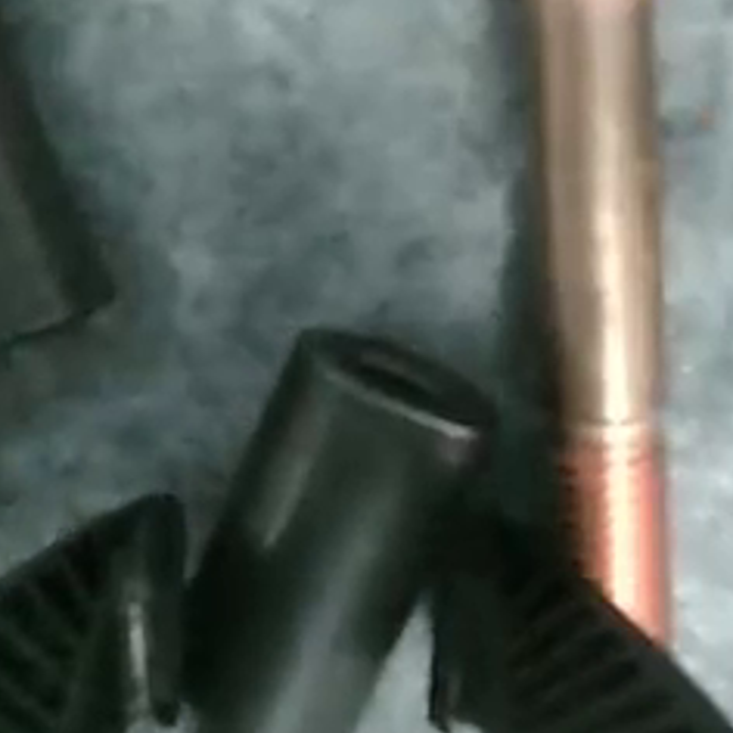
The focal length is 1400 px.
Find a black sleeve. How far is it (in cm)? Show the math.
Location: (343, 482)
Edge pixels: (218, 516), (415, 606)
Span in pixels = √((415 − 218)² + (606 − 516)²) = 217 px
Real span ≈ 1.7 cm
Depth = focal length × real span ÷ span in pixels = 1400 × 1.7 ÷ 217 = 11.0 cm
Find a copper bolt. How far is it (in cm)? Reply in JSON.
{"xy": [600, 159], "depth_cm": 10.5}
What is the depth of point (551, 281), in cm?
10.9
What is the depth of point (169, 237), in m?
0.12
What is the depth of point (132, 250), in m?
0.12
